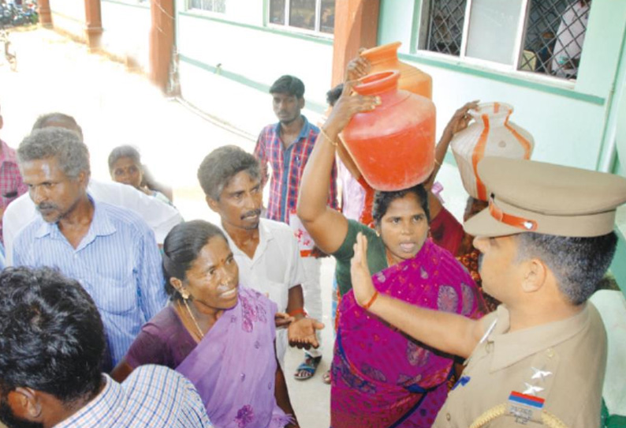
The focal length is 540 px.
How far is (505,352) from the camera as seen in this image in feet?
4.62

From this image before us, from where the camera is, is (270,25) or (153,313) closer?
(153,313)

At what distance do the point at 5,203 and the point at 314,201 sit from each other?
2191 millimetres

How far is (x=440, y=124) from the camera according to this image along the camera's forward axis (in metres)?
5.61

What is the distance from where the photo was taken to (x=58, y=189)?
6.88 feet

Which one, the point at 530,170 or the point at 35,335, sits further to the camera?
the point at 530,170

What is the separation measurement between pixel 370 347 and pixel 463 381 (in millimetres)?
655

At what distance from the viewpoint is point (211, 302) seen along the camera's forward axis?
6.12 ft

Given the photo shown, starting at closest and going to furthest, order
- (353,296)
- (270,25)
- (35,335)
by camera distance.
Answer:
(35,335), (353,296), (270,25)

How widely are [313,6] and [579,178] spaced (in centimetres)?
701

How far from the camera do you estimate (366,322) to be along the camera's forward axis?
214 centimetres

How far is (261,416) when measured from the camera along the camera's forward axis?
1913 millimetres

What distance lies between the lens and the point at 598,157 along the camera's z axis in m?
3.79

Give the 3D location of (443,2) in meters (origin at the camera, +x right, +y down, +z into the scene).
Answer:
(1.32, -2.13, 5.42)

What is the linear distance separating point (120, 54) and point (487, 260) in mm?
15405

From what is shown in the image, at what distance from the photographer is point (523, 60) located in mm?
4688

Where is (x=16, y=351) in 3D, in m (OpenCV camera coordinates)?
(-0.61, 0.28, 1.10)

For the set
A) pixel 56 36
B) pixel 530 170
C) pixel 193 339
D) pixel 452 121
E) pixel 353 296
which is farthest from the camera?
pixel 56 36

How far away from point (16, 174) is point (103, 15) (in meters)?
14.6

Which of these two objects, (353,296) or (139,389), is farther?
(353,296)

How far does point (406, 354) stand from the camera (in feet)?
6.88

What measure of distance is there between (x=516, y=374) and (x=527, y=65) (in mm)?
3950

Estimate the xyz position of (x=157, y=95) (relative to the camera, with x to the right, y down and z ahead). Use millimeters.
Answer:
(-3362, -2562, 11570)
